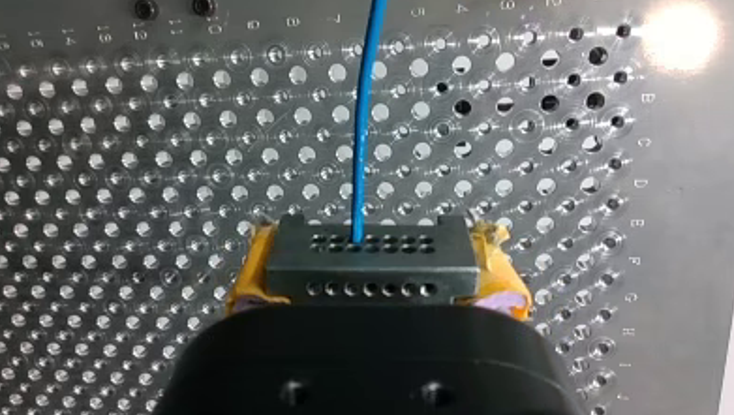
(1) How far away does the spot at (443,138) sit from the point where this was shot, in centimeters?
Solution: Approx. 28.2 centimeters
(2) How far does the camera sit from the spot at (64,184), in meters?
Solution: Approx. 0.325 meters
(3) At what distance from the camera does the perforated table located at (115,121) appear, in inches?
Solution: Approx. 12.1 inches
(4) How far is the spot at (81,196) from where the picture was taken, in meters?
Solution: Approx. 0.326 meters
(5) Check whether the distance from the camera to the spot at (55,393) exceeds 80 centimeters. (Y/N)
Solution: N
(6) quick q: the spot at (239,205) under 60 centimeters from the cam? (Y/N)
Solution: Y
